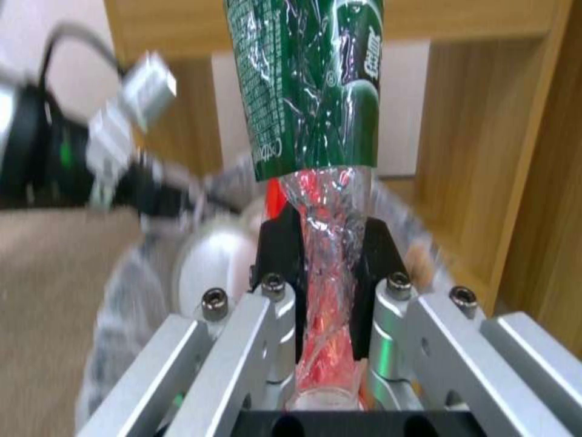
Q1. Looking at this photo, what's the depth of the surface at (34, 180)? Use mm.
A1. 178mm.

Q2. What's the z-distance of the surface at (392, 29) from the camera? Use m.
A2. About 0.363m.

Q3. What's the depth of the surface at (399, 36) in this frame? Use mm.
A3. Depth: 368mm.

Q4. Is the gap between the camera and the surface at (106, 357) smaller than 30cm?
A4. Yes.

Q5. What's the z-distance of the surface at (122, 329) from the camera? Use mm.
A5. Close to 185mm.

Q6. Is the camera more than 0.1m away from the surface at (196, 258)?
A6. Yes.

